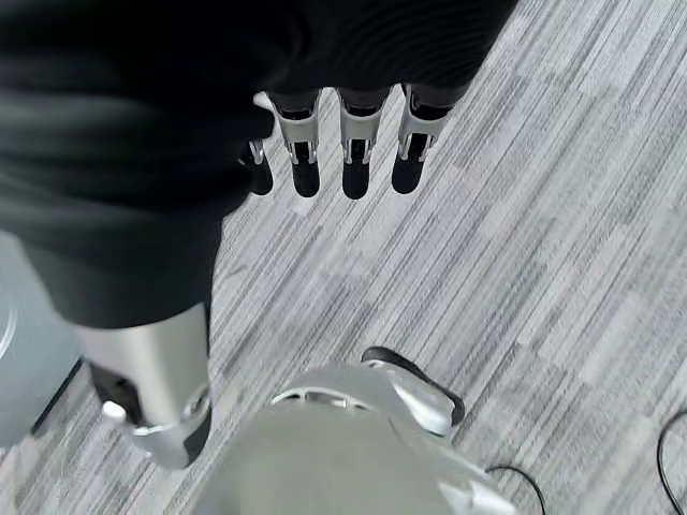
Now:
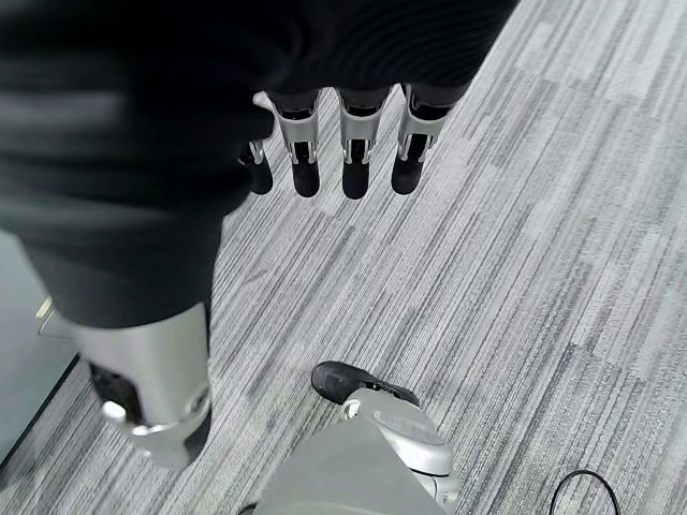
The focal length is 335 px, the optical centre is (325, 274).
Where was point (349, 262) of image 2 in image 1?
[315, 259]
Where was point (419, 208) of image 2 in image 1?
[381, 209]
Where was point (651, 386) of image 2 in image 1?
[598, 391]
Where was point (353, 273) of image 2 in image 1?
[318, 269]
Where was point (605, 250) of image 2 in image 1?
[563, 251]
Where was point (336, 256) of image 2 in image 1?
[304, 254]
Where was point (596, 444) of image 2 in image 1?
[532, 443]
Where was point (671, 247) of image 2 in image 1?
[638, 248]
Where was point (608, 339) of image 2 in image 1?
[555, 341]
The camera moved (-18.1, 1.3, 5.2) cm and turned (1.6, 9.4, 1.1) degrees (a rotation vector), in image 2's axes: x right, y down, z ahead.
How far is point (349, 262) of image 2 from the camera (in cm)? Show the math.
In image 1: (315, 259)
Lens distortion: small
Without the rotation = (315, 259) rotated by (-1.6, -9.4, -1.1) degrees = (259, 269)
Disparity in x = 259 - 349 = -90 px
Pixels from centre = 259 - 325 = -66 px
Depth = (focal length * move right - pixels from centre * move ahead) / disparity = (335 * (-18.1) - (-66) * 5.2) / (-90) = (-6063.5 - (-343.2)) / (-90) = -5720.3 / (-90) = 63.6 cm
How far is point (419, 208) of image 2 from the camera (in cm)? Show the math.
In image 1: (381, 209)
Lens distortion: small
Without the rotation = (381, 209) rotated by (-1.6, -9.4, -1.1) degrees = (324, 219)
Disparity in x = 324 - 419 = -95 px
Pixels from centre = 324 - 325 = -1 px
Depth = (focal length * move right - pixels from centre * move ahead) / disparity = (335 * (-18.1) - (-1) * 5.2) / (-95) = (-6063.5 - (-5.2)) / (-95) = -6058.3 / (-95) = 63.8 cm
